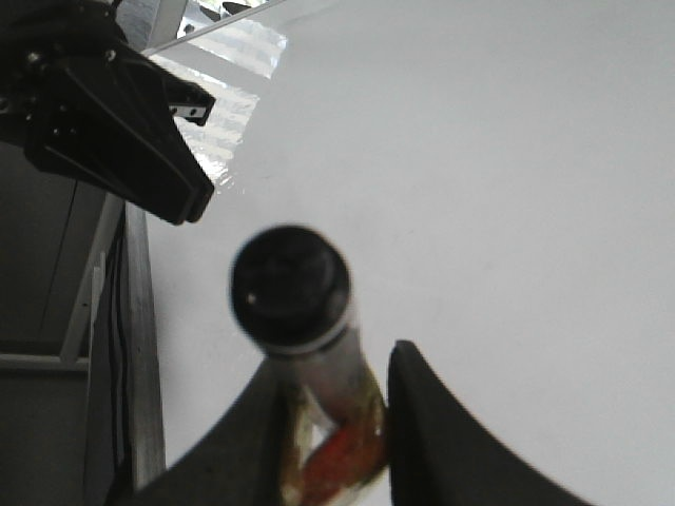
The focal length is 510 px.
The actual distance between the point at (379, 130) and the point at (79, 200) is close to 74.7 cm.
A string stretched from the point at (208, 81) to the point at (541, 206) would measure 49.9 cm.
The 3D distance between the point at (613, 158) and the point at (89, 116) comes to 35.2 cm.
The point at (541, 206) appears at a camera distance of 38.1 cm.
The scene depth at the point at (379, 130) is 50.4 cm.
The estimated depth of the point at (79, 200) from the camera is 101.3 cm.
From the lens, the point at (188, 377) is about 36.7 cm away.
The image puts the point at (89, 116) at a depth of 21.4 cm.
